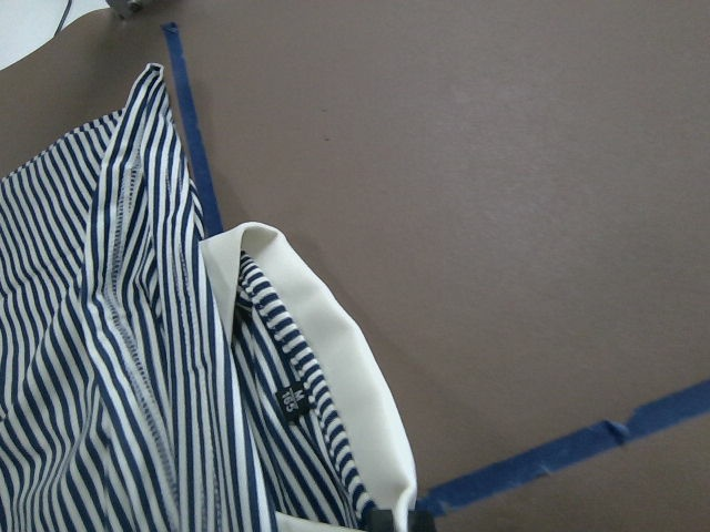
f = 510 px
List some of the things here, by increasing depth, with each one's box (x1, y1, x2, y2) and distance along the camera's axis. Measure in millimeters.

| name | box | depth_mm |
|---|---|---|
| blue tape | [417, 380, 710, 516] | 182 |
| blue tape | [161, 22, 223, 236] | 277 |

